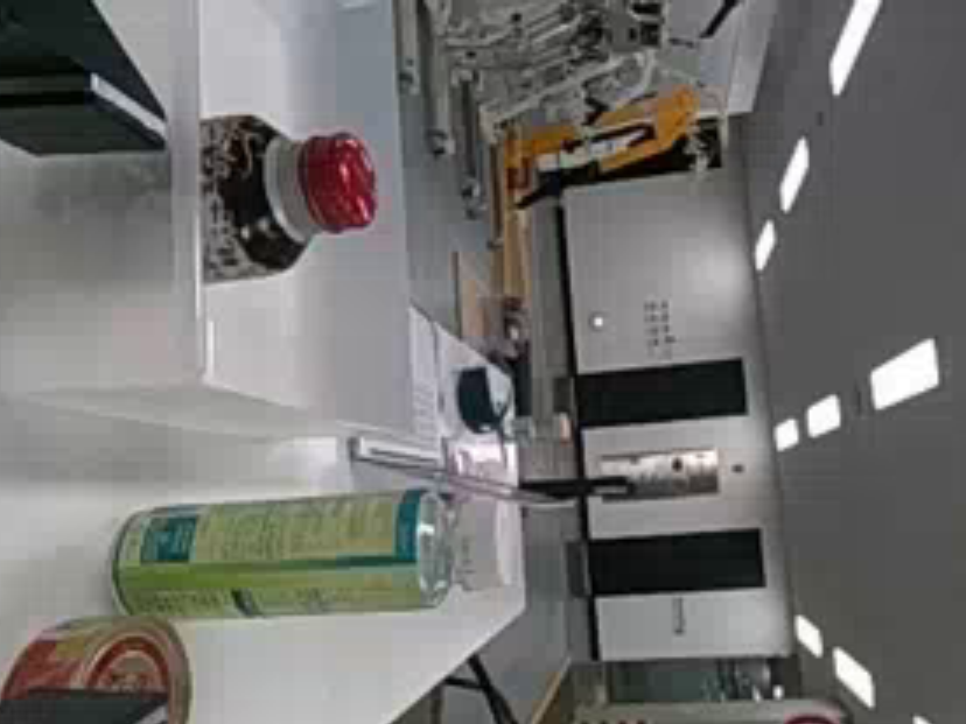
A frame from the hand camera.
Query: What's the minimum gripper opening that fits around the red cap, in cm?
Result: 2.7
